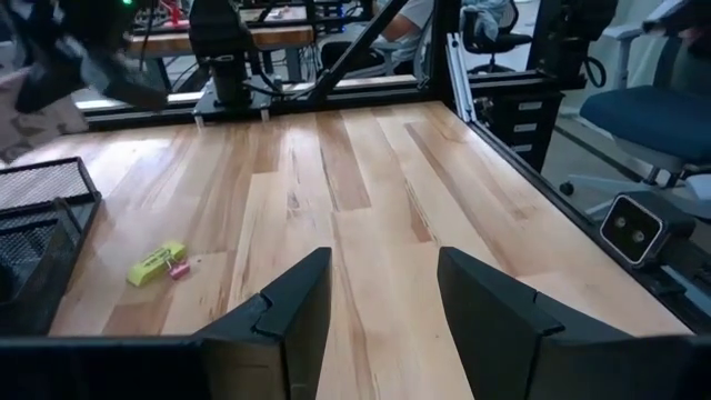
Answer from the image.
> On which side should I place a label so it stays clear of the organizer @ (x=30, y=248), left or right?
right
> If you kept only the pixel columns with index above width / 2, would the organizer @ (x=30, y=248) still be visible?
no
